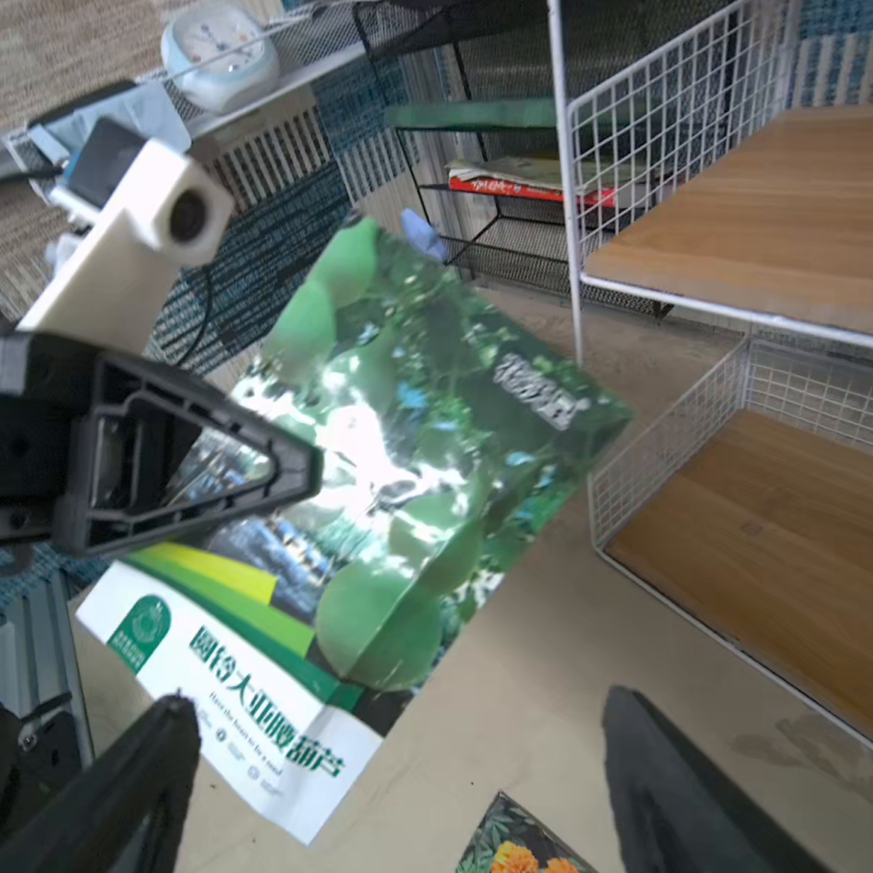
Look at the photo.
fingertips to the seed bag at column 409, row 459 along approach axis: 0.079 m.
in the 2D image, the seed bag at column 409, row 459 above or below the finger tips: Above.
